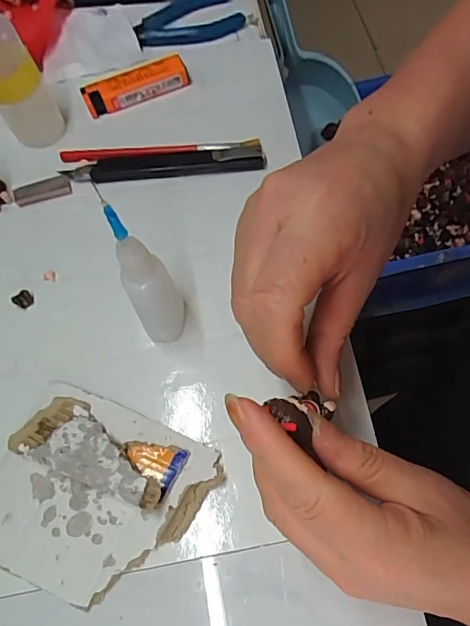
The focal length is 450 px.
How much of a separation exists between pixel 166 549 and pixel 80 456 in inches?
2.79

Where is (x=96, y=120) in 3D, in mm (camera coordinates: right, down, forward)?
(-99, -133, 411)

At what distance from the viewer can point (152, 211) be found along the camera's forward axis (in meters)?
0.357

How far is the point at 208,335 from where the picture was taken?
11.64 inches

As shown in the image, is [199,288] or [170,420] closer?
[170,420]

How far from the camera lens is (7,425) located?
275 mm

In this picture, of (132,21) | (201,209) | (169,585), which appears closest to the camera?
(169,585)

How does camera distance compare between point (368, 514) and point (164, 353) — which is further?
point (164, 353)

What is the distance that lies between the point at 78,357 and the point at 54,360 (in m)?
0.014

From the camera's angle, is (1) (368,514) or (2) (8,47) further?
(2) (8,47)

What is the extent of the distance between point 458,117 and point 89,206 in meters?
0.244

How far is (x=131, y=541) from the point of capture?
8.92 inches

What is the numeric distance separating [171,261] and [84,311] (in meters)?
0.065

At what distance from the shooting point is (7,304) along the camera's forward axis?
1.072 feet

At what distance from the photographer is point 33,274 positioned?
1.116 ft

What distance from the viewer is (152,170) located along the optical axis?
0.370 m

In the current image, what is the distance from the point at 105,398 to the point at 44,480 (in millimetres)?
56

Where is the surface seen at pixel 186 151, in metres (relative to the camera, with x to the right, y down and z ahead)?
(-0.030, -0.105, 0.373)

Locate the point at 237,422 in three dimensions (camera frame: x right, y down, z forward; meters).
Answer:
(0.001, 0.042, 0.165)

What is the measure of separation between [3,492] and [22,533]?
0.027 meters

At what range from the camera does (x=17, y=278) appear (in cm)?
33.9

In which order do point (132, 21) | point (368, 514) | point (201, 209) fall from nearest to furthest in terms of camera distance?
point (368, 514)
point (201, 209)
point (132, 21)

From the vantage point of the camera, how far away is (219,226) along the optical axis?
0.342 metres
